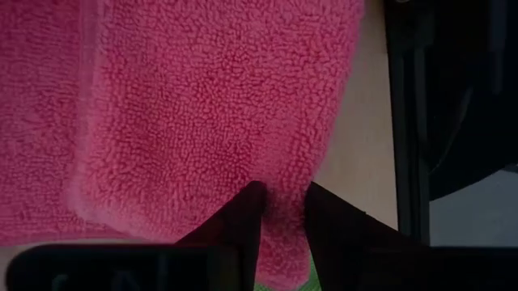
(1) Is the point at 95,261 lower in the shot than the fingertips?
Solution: Yes.
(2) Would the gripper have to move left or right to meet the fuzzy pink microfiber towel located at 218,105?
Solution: That's left.
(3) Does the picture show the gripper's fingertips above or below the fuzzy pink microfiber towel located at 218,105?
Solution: The gripper's fingertips appear below the fuzzy pink microfiber towel located at 218,105 in the picture.
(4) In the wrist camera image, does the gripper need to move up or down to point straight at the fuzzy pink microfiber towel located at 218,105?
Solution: Up, in the camera frame.
